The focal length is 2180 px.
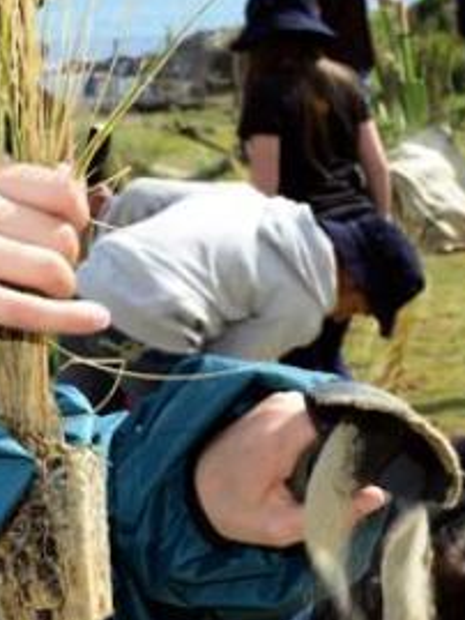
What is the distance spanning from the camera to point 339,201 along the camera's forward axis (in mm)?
6288

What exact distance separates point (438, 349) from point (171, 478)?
801 cm

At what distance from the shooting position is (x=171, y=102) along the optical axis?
55.6ft

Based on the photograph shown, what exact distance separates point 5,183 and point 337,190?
519 centimetres

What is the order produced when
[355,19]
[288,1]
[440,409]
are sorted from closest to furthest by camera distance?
1. [288,1]
2. [440,409]
3. [355,19]

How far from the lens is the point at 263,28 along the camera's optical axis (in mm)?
6230

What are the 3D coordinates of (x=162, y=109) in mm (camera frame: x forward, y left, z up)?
(16804, 542, 1542)

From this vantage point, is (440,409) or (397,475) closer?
(397,475)

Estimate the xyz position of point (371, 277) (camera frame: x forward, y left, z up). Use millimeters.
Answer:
(4384, -279, 64)

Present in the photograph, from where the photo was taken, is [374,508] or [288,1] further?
[288,1]

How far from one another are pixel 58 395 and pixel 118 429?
5cm

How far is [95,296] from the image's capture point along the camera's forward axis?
4.22 m

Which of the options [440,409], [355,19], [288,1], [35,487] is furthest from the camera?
[355,19]

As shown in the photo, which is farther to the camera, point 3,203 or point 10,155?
point 10,155

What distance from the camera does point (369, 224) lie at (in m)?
4.44

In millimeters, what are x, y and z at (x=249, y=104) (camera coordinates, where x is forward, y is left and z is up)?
(6274, -49, 588)

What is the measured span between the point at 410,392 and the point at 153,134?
6.13m

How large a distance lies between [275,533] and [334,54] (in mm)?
9612

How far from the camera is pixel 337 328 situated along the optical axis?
5170 millimetres

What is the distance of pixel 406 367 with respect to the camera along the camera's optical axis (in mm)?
9054

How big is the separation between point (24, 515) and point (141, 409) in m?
0.16

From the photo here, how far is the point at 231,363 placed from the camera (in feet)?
5.12

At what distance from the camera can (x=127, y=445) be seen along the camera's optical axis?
5.26 ft
